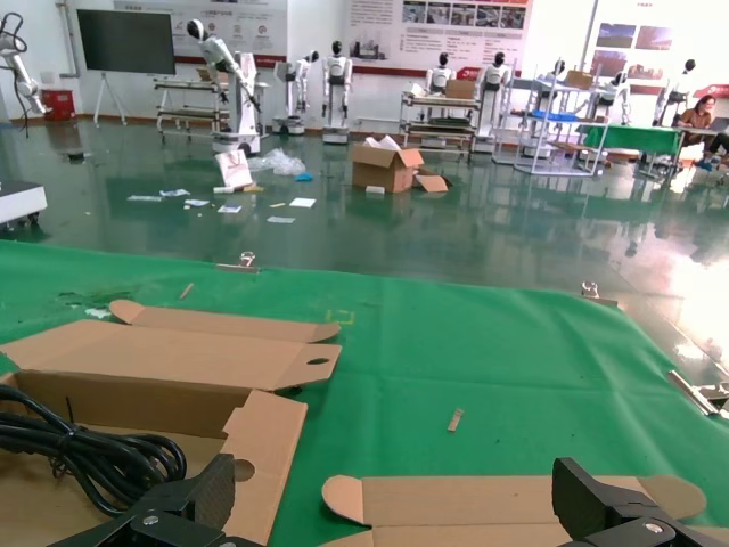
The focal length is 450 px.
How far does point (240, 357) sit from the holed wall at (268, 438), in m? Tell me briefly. The Euclidean distance from the holed wall at (268, 438) to point (240, 357) measures 0.173 metres.
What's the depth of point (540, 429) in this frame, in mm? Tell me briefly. The camera is separated from point (540, 429) by 446 millimetres.
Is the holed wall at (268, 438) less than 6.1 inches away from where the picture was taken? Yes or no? no
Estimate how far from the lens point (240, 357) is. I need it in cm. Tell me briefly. Relative to the camera, point (240, 357) sits at a depth of 49.3 centimetres.
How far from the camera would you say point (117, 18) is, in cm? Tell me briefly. In this image, the depth of point (117, 18) is roughly 534.2 centimetres.
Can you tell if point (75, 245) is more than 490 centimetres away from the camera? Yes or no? no
